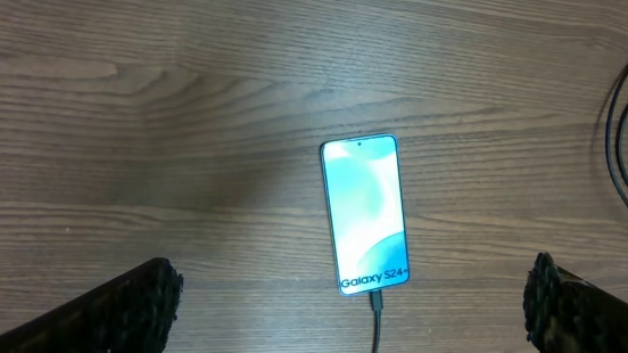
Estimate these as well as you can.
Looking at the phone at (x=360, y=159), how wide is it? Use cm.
7.4 cm

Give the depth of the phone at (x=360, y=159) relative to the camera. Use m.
0.362 m

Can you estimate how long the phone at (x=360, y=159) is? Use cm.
15.8 cm

